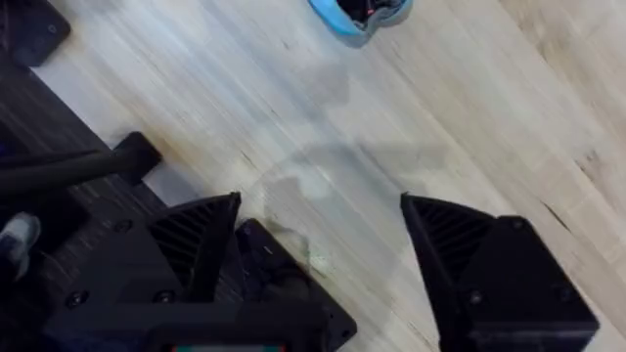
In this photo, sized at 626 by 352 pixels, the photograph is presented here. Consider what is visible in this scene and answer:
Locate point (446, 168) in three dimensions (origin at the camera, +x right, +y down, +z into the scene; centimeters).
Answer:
(15.6, -0.3, 43.2)

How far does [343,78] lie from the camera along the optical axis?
0.417 metres

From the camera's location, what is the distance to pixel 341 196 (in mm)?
437

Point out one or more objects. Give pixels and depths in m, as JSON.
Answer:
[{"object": "bag", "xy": [357, 15], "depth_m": 0.372}]

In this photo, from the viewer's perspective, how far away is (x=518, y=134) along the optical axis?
426 millimetres

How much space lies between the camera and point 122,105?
1.384ft

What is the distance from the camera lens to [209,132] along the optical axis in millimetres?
426

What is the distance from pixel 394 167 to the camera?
1.418 feet

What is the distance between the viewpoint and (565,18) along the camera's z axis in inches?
16.03

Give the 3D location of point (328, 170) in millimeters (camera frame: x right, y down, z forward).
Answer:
(13, -1, 433)

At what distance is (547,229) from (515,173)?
0.273 ft

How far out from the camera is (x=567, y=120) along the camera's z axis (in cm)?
42.4

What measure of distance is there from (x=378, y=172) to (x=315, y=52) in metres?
0.160

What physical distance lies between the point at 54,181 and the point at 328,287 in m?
0.314

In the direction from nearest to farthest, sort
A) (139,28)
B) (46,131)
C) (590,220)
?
1. (139,28)
2. (590,220)
3. (46,131)

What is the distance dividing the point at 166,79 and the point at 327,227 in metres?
0.259

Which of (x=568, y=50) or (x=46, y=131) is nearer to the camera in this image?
(x=568, y=50)

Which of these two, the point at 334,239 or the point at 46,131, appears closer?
the point at 334,239
